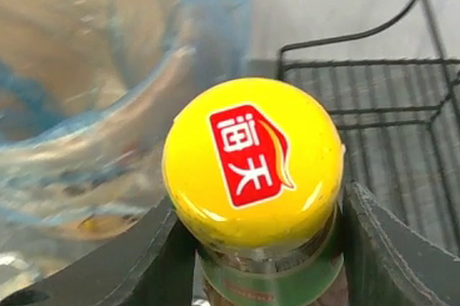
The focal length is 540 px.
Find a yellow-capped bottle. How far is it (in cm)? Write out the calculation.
Location: (254, 153)
Endpoints: (180, 217), (335, 213)
Apparent size = sqrt((335 - 180)^2 + (217 - 213)^2) = 155 px
Actual size: about 3.0 cm
Distance = focal length * actual size / apparent size = 540 * 3.0 / 155 = 10.5 cm
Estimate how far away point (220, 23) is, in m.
0.432
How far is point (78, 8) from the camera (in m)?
0.548
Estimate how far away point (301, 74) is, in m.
0.694
